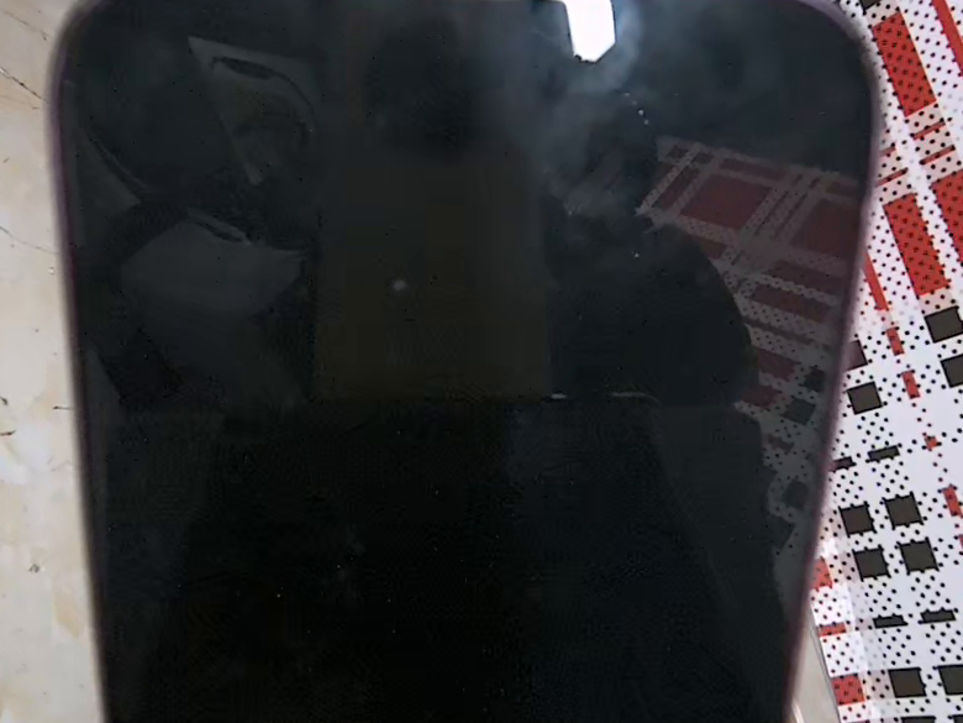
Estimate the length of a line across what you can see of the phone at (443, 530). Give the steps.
Actual span ≈ 7.2 cm
Opposite edges: (85, 521), (813, 541)
Span in the image = √((813 - 85)² + (541 - 521)²) = 728 px
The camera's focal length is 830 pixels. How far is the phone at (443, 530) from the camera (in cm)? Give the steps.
Distance = focal length · actual span / span in the image = 830 · 7.2 / 728 = 8.2 cm
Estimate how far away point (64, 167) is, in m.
0.074
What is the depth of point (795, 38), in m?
0.073
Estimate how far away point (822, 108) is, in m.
0.074
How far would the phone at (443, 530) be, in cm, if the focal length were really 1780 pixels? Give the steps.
Distance = focal length · actual span / span in the image = 1780 · 7.2 / 728 = 17.6 cm
